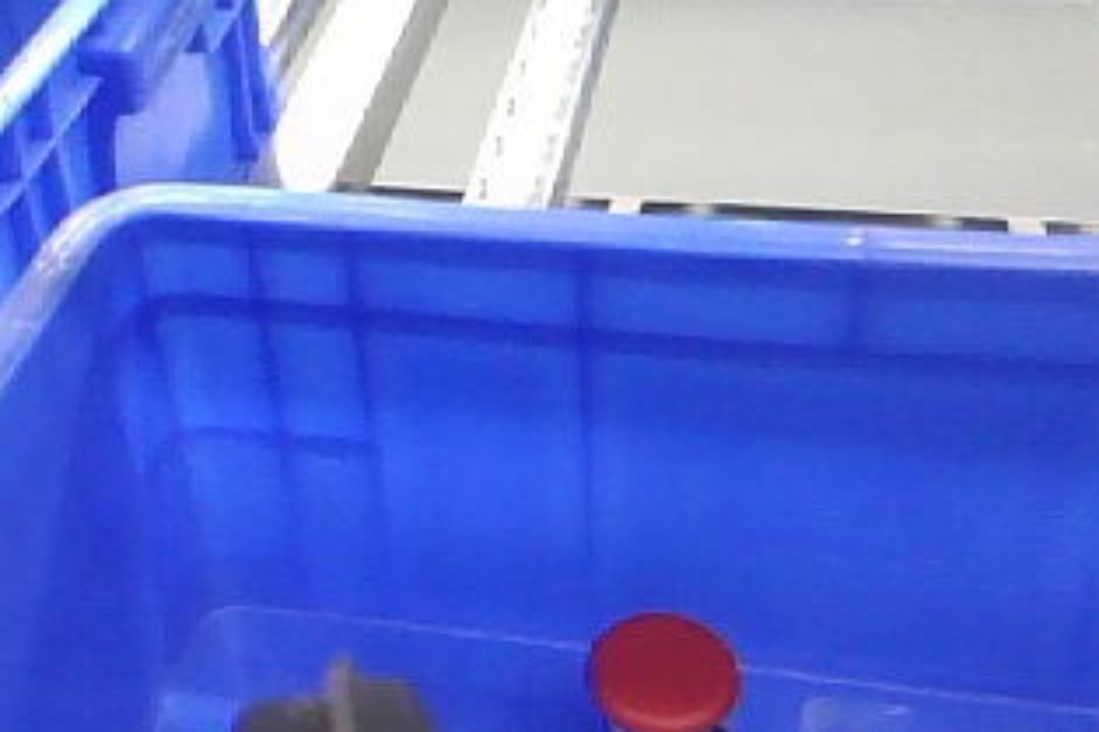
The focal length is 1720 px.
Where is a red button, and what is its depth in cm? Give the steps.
Position in the image: (663, 670)
Edge pixels: (589, 677), (740, 677)
Size in pixels = 740 - 589 = 151 px
Actual size ≈ 3.8 cm
Depth = focal length · actual size / size in pixels = 1720 · 3.8 / 151 = 43.3 cm
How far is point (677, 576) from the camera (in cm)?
51.6
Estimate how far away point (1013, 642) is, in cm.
49.8
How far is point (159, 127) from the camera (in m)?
0.675
